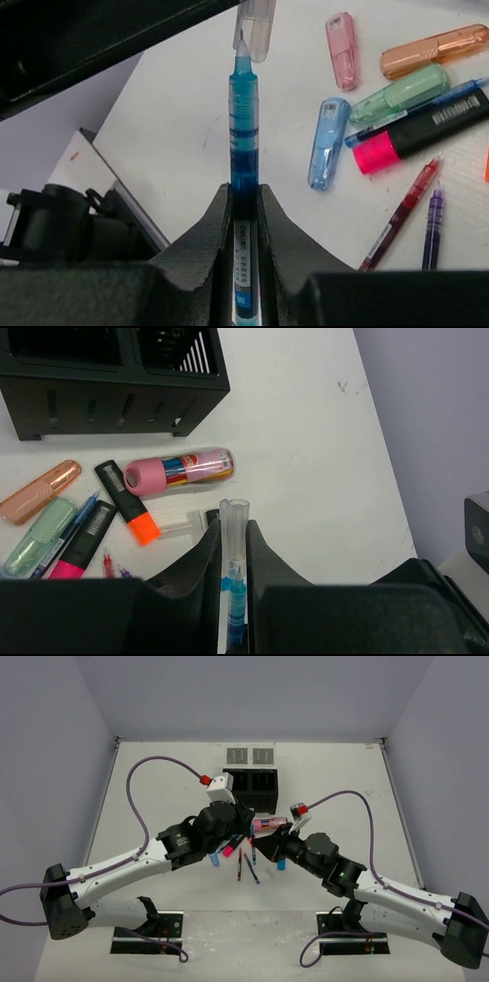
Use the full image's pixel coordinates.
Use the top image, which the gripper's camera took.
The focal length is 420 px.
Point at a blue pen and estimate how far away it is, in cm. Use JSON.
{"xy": [243, 129], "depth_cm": 13.2}
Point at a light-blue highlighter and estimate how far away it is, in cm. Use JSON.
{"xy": [329, 140], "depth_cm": 36.6}
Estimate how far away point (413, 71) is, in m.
0.338
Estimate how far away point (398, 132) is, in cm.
32.2
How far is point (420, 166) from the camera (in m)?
0.317
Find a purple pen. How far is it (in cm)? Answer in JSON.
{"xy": [432, 221], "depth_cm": 29.1}
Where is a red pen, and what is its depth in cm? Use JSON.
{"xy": [401, 211], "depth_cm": 30.9}
